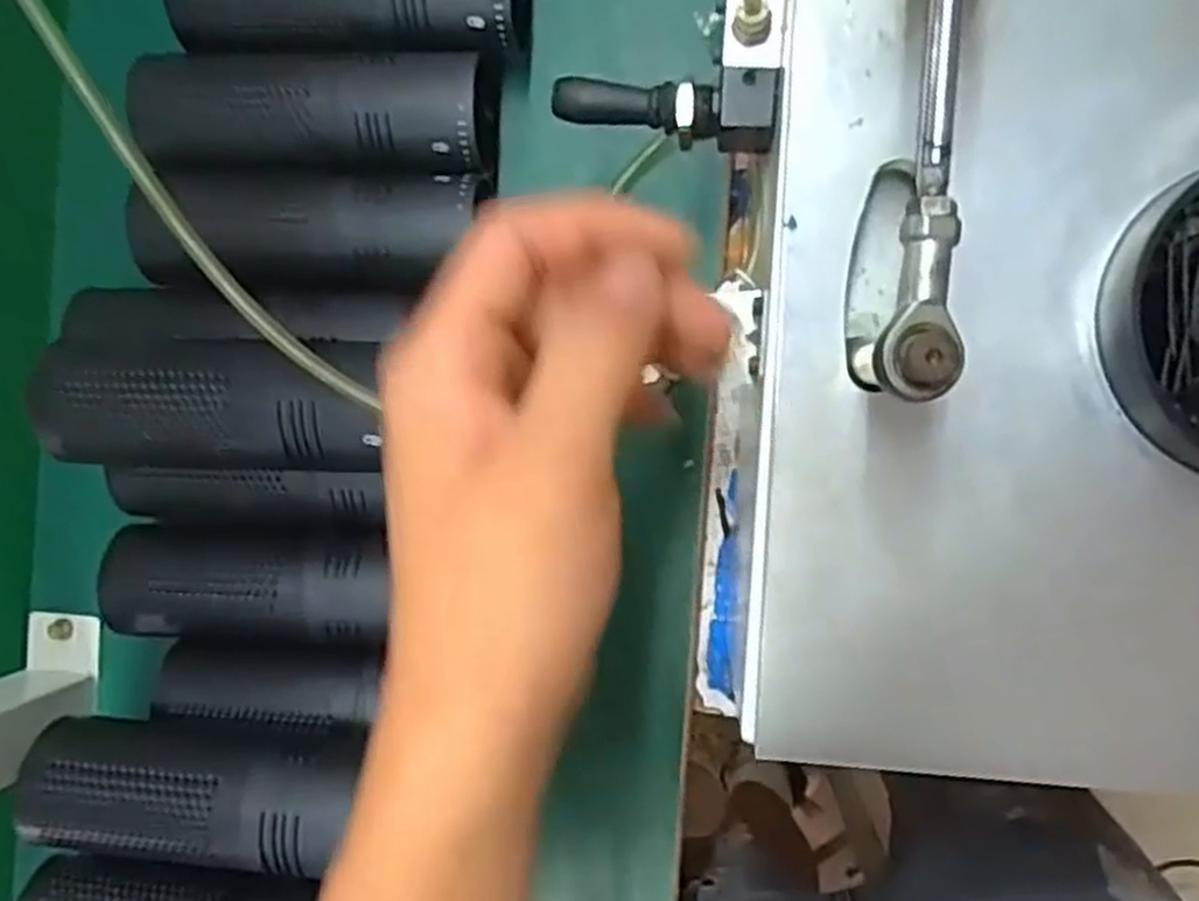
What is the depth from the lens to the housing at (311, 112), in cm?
42.6
